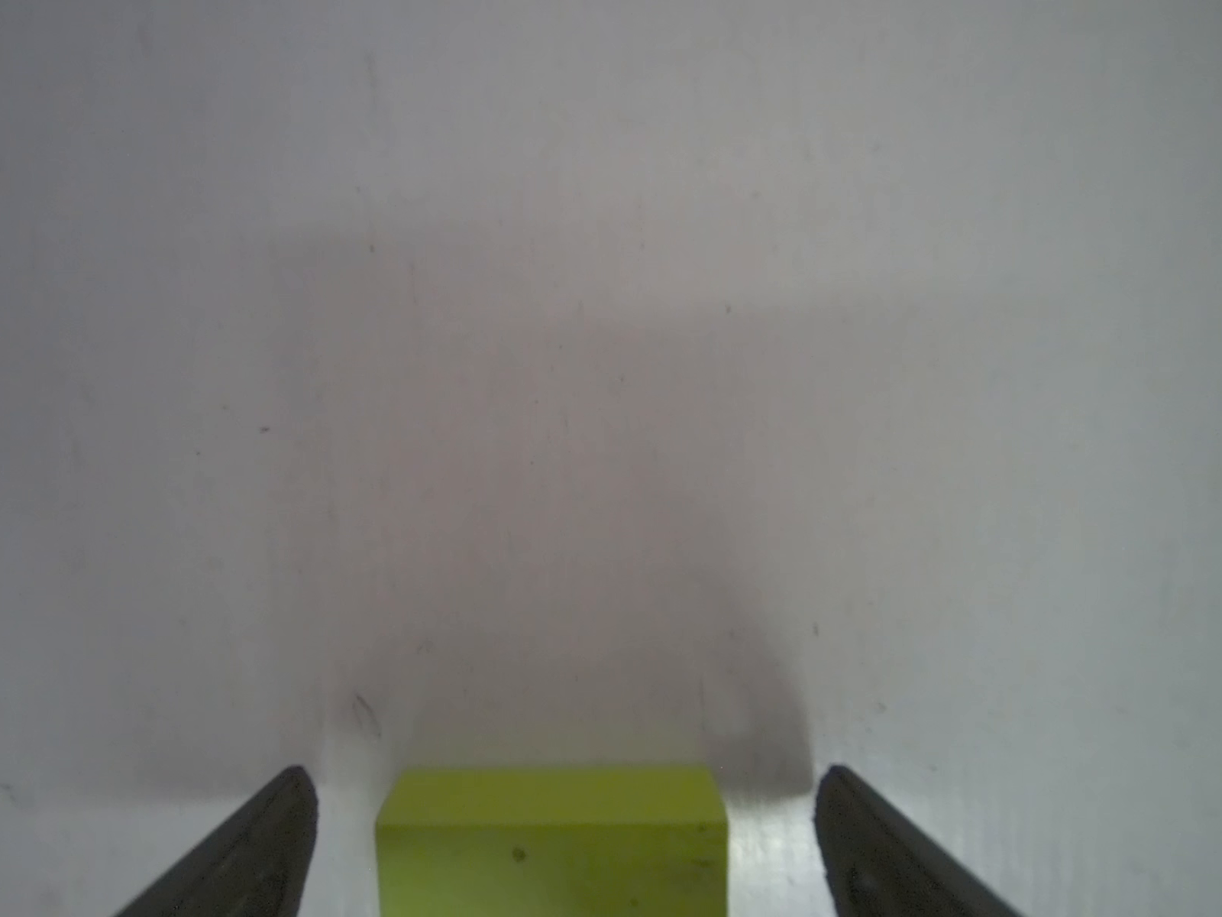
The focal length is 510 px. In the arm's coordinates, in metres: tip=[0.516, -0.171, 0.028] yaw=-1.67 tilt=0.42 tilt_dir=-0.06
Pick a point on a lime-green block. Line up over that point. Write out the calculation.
Lime-green block: at (551, 841)
Where the gripper would land: (539, 777)
Offset right in the image ≈ 0.002 m
Offset up in the image ≈ -0.004 m
Image right, in the arm's axes = (cos(yaw), sin(yaw)) = (cos(-1.67), sin(-1.67)) = (-0.099, -0.995)
Image up, in the arm's axes = (-sin(yaw), cos(yaw)) = (0.995, -0.099)
Move = offset right * image right + offset up * image up = 0.002 * (-0.099, -0.995) + (-0.004) * (0.995, -0.099) = (-0.004, -0.002) m
New position = tip + move = (0.516, -0.171) + (-0.004, -0.002) = (0.512, -0.173) m
Length of the move = sqrt((-0.004)^2 + (-0.002)^2) = 0.004 m
Lined up before the move (within 0.02 m)? 0.004 < 0.02, so yes
